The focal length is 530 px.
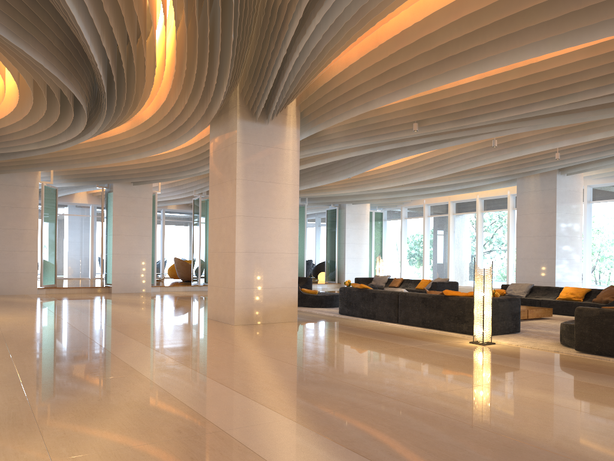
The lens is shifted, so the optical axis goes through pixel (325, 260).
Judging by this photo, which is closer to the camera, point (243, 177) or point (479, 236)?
point (243, 177)

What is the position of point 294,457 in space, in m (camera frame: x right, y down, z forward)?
(-0.17, 1.11, 3.02)

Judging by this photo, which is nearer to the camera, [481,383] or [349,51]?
[481,383]

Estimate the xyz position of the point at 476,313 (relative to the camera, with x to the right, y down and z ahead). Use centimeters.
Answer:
(209, 72, 736)

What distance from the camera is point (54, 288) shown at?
16.4 metres

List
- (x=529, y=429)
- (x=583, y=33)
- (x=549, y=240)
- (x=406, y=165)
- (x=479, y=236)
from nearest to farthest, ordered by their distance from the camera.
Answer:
1. (x=529, y=429)
2. (x=583, y=33)
3. (x=549, y=240)
4. (x=406, y=165)
5. (x=479, y=236)

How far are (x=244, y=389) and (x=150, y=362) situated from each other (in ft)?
5.42

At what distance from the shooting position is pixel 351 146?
11170 mm

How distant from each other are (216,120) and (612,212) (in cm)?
1196

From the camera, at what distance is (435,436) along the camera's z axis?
3.41 m

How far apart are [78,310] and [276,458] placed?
32.2 feet

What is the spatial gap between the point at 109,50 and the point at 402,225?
17.4 metres

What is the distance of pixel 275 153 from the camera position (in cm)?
949

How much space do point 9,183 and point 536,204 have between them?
1522 centimetres

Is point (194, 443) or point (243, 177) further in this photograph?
point (243, 177)

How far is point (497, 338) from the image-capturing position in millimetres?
7773

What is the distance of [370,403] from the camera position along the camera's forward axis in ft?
13.8

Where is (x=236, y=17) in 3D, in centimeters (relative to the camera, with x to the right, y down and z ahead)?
(-101, -277, 606)

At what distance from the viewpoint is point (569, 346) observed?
22.9 ft

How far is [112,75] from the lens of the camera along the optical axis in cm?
930

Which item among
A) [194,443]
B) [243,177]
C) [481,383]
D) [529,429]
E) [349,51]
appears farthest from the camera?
[243,177]

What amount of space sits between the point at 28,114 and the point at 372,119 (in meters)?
6.94

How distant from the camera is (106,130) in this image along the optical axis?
36.2 ft
